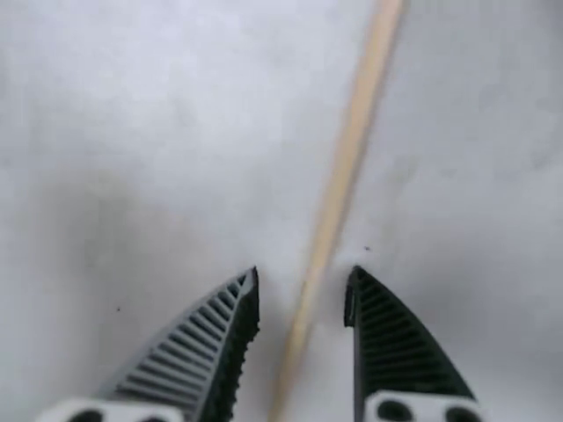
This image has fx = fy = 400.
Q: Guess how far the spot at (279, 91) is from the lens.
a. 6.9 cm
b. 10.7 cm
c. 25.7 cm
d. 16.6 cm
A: b. 10.7 cm
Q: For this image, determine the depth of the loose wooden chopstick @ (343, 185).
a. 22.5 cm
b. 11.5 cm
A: b. 11.5 cm
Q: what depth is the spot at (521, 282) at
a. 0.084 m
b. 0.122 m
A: b. 0.122 m
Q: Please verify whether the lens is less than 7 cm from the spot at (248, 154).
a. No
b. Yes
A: a. No
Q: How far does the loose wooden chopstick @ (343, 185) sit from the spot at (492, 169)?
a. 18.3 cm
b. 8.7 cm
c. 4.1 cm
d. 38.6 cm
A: c. 4.1 cm
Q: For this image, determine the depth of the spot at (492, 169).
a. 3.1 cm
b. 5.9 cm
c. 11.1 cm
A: c. 11.1 cm
